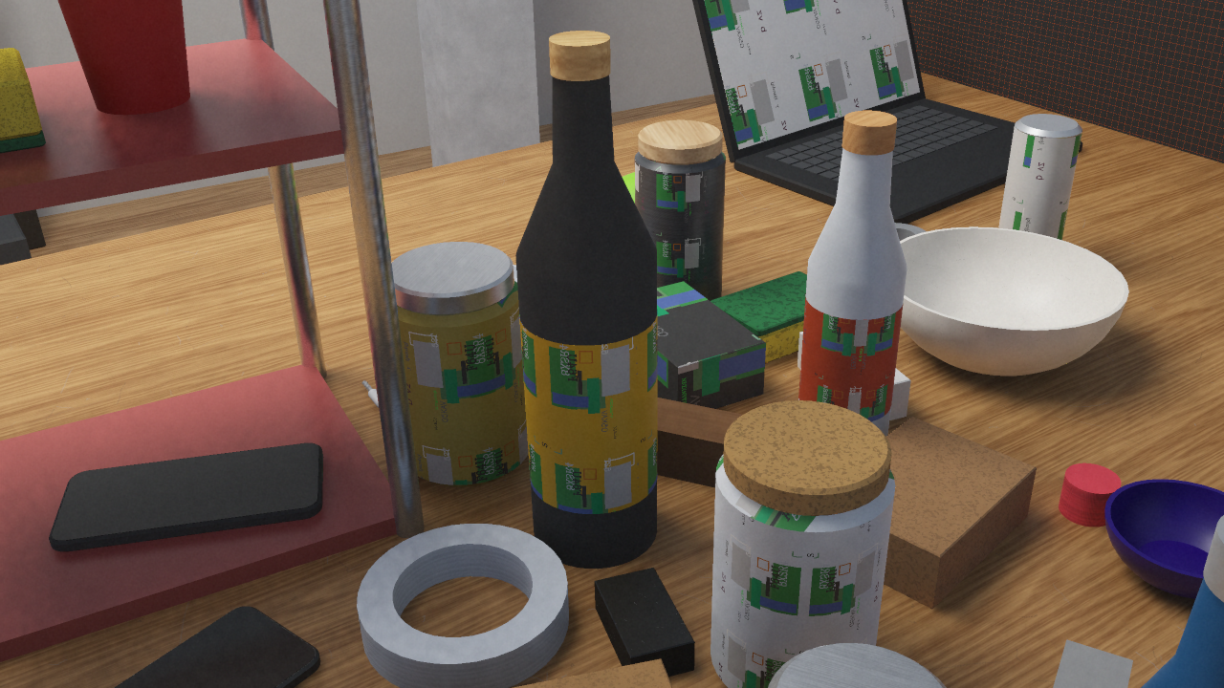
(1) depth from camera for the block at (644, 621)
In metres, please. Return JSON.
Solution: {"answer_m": 0.608}
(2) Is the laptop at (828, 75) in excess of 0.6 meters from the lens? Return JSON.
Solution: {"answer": true}
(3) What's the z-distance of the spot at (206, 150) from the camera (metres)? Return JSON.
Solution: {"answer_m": 0.562}
